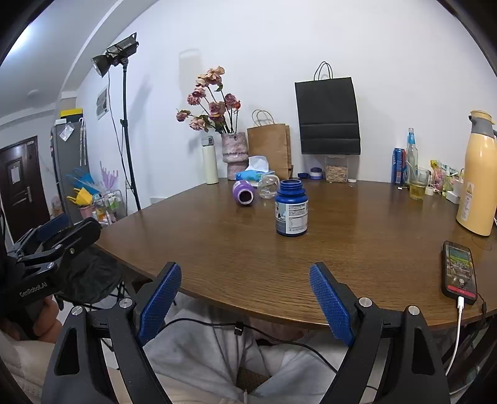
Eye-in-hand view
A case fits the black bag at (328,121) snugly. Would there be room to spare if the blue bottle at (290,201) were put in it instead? yes
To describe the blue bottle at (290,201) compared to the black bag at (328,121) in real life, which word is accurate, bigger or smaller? smaller
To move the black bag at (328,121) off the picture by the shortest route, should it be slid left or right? right
